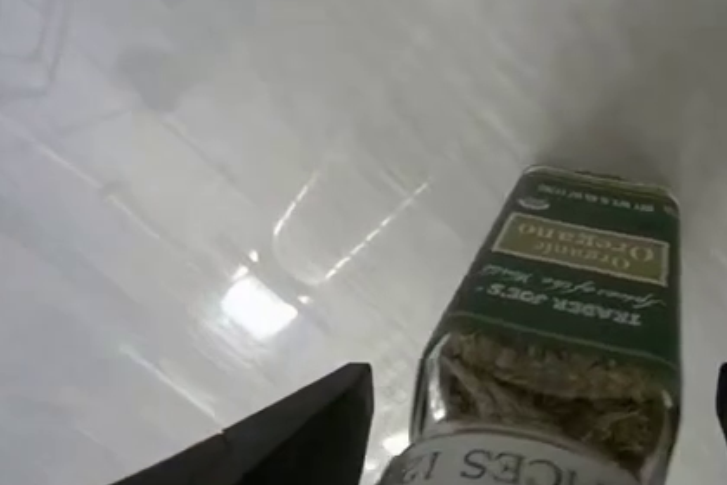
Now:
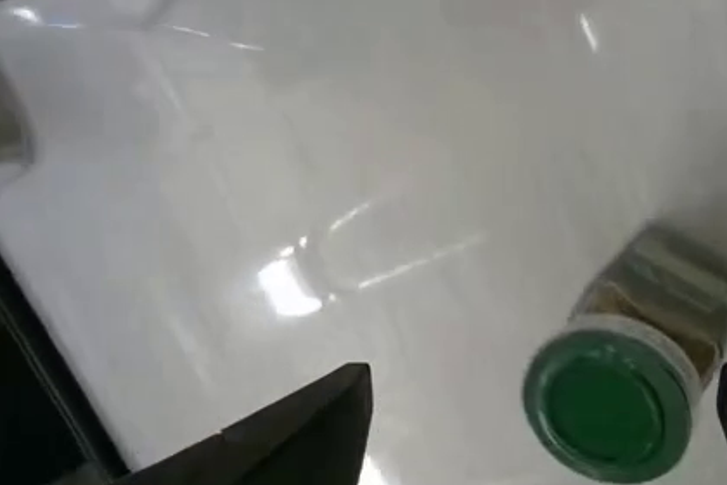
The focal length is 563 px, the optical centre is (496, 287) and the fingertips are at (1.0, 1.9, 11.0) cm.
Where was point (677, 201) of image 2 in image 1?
[557, 125]
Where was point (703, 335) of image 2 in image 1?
[637, 374]
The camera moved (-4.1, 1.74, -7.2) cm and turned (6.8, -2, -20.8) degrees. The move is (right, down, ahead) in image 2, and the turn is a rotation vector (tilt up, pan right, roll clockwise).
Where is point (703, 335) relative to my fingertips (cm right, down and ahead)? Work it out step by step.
Same point in image 1: (637, 374)
Lens distortion: small
With the camera's turn undone = (637, 374) rotated by (-6.8, 2, 20.8) degrees = (608, 494)
Parallax in y = 494 - 335 = 159 px
Pixels from centre = 494 - 287 = 207 px
Depth = (focal length · move down - pixels from centre · move ahead) / parallax = (563 · 1.74 - 207 · (-7.2)) / 159 = (979.62 - (-1490.4)) / 159 = 2470.02 / 159 = 15.5 cm
Right of the camera = (x - centre x) · depth / focal length = (703 - 496) · 15.5 / 563 = 5.7 cm
Down from the camera = (y - centre y) · depth / focal length = (335 - 287) · 15.5 / 563 = 1.3 cm
Offset = (right, down, depth) - fingertips = (5.7, 1.3, 15.5) - (1.0, 1.9, 11.0) = (4.7, -0.6, 4.5) cm
Between the fingers? no
